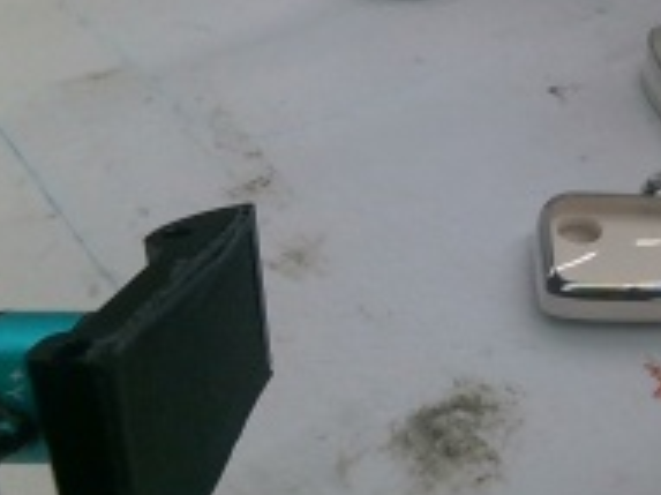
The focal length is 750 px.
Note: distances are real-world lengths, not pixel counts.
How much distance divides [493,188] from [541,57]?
0.092 meters

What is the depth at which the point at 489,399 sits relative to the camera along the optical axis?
0.182 meters

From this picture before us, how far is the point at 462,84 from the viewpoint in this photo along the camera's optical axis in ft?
0.950

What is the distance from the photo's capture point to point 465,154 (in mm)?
256

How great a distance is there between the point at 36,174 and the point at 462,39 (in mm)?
170

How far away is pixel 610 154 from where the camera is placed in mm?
249

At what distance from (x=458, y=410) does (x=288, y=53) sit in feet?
0.614

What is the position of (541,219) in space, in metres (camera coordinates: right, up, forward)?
(0.060, 0.008, 0.206)

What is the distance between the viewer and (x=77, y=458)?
0.246ft

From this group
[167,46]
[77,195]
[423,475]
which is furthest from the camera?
[167,46]

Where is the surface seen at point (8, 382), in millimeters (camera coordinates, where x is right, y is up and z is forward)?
(-32, -14, 84)

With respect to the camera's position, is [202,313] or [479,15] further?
[479,15]

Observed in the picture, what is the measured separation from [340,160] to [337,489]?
0.401 ft

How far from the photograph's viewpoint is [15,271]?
23.4cm

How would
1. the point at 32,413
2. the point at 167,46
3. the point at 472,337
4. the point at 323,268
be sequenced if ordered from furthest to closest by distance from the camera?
the point at 167,46, the point at 323,268, the point at 472,337, the point at 32,413

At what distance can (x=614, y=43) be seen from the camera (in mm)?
306

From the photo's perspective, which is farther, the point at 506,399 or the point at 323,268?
the point at 323,268

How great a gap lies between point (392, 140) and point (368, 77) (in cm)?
4.5

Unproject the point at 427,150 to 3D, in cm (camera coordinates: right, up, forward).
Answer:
(3.4, 3.4, 25.9)

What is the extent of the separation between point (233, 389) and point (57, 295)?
14.2 centimetres

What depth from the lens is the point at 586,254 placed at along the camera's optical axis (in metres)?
0.195

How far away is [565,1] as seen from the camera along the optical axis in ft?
1.108

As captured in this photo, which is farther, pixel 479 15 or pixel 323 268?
pixel 479 15
